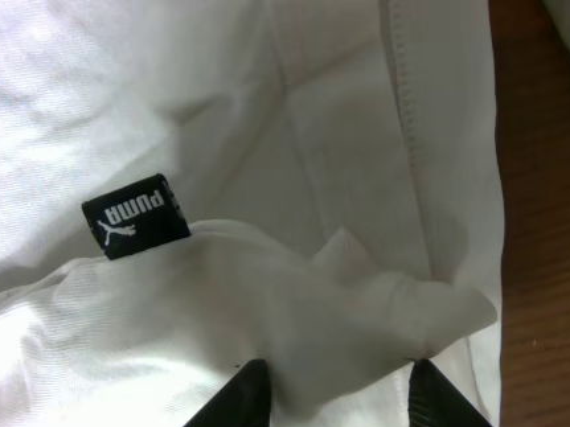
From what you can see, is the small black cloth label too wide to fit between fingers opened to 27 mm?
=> No
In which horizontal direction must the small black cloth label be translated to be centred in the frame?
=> Right
